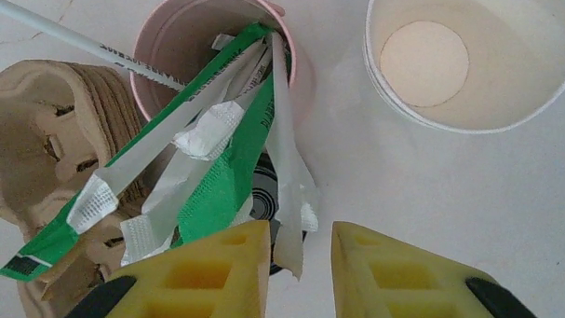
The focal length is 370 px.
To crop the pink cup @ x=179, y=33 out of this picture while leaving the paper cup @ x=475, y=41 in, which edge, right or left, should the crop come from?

left

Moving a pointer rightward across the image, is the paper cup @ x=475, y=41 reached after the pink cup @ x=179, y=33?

yes

